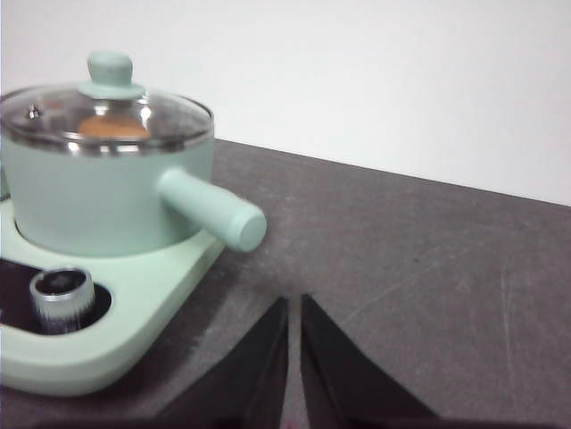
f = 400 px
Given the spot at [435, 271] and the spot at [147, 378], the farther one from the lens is the spot at [435, 271].
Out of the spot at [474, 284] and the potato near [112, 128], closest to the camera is the potato near [112, 128].
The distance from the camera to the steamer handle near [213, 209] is 257 millimeters.
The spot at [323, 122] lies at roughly 700 millimeters from the camera.
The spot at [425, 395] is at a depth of 295 millimeters.
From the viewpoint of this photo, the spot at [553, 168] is 666 millimeters away.
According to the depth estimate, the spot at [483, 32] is 600 millimeters from the camera.
